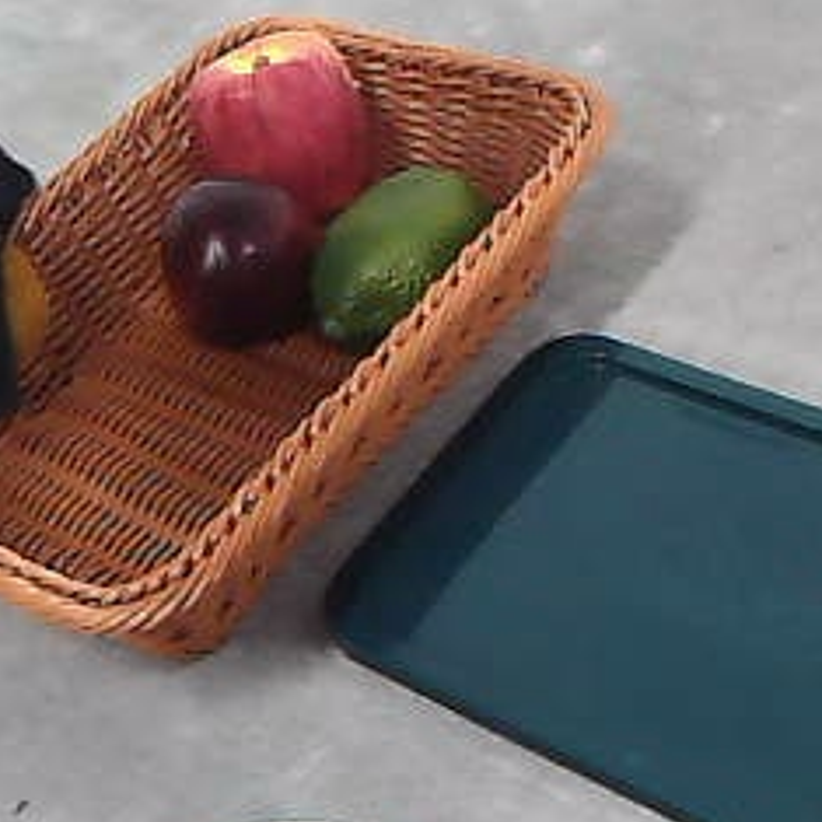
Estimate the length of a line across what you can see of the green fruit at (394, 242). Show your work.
Actual size ≈ 7.6 cm
Edge pixels: (316, 321), (462, 176)
Size in the image = √((462 - 316)² + (321 - 176)²) = 206 px
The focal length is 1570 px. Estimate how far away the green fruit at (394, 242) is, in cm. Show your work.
Depth = focal length × actual size / size in the image = 1570 × 7.6 / 206 = 57.9 cm
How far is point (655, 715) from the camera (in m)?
0.48
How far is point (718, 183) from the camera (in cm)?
64.4
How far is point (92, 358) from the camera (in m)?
0.63
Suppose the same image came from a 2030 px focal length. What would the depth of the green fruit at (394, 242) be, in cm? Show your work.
Depth = focal length × actual size / size in the image = 2030 × 7.6 / 206 = 74.9 cm
